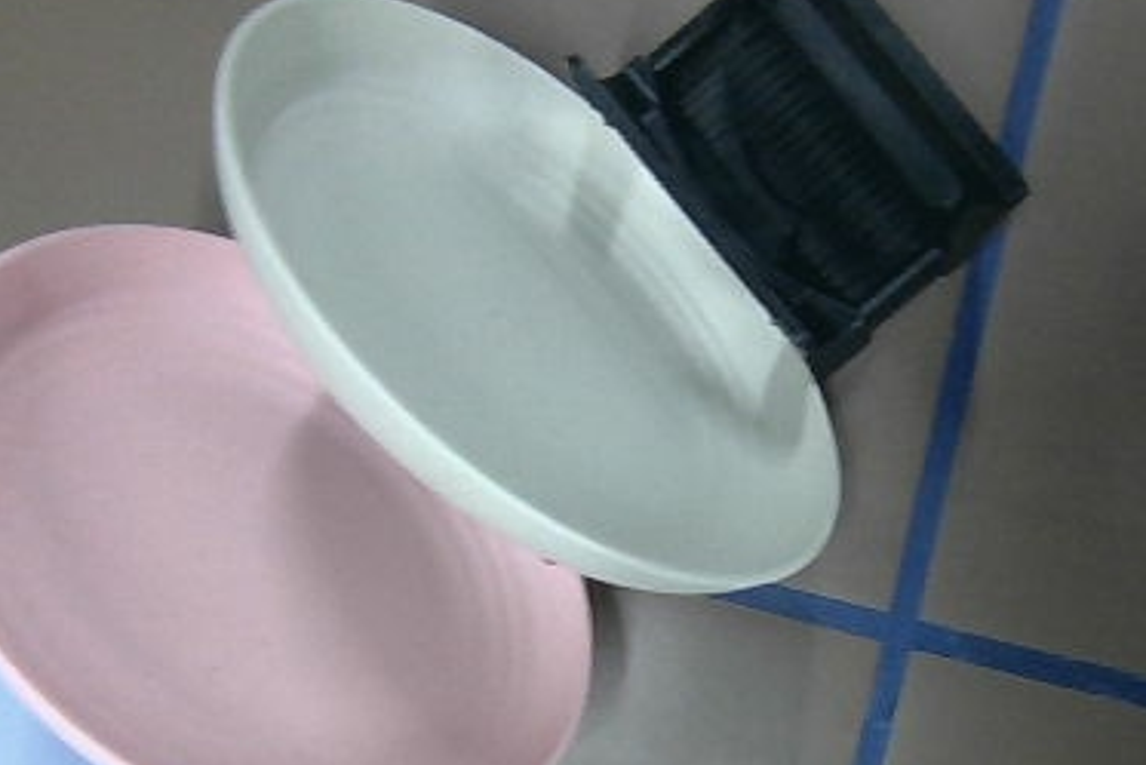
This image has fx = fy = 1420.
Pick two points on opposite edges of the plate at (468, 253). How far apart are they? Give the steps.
True size ≈ 19.1 cm
Opposite edges: (261, 8), (745, 585)
Size in pixels = √((745 - 261)² + (585 - 8)²) = 753 px
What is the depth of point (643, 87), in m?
0.458
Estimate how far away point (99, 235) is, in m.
0.399
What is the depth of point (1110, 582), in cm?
47.8
